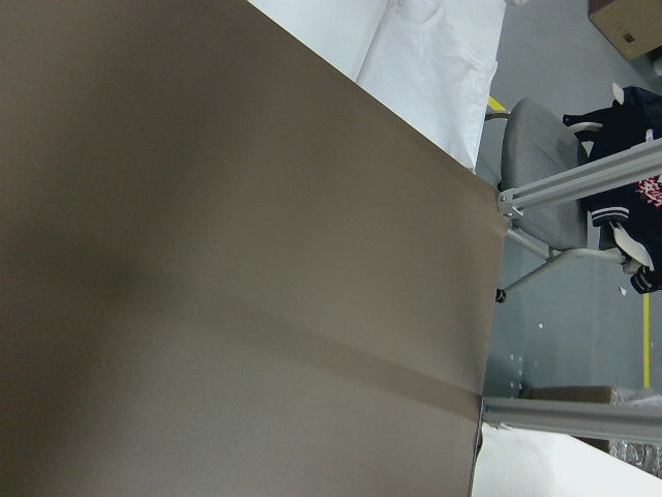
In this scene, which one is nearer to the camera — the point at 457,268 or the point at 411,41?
the point at 457,268

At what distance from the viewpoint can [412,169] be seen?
64.0 cm

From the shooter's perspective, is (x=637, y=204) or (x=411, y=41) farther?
(x=637, y=204)

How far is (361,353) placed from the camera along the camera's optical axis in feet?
1.728

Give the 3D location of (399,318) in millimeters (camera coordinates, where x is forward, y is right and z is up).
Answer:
(570, 80, -85)

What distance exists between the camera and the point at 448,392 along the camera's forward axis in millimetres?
590

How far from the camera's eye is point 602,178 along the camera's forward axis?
0.667 m

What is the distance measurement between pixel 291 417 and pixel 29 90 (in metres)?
0.368

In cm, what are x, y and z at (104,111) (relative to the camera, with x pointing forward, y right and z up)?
(42.3, -20.1, 12.0)

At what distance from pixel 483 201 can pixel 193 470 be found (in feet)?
1.742

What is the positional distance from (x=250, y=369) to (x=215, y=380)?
3.5cm

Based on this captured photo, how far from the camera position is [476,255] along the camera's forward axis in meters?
0.679

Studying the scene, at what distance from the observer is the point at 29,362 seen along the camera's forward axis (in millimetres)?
353

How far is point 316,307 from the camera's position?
50.6 cm

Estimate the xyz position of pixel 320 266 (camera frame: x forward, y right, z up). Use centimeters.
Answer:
(51.9, -1.3, -2.1)

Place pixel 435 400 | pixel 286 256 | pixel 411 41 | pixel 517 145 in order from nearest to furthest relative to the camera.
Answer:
pixel 286 256 < pixel 435 400 < pixel 411 41 < pixel 517 145

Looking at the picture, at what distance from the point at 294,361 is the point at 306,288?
0.077 m

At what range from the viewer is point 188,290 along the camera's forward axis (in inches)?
17.00

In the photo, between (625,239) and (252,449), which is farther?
(625,239)

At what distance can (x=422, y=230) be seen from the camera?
2.052 ft

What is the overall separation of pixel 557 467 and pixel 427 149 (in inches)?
19.68

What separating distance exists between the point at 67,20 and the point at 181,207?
0.191 metres

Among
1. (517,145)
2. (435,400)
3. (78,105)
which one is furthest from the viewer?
(517,145)
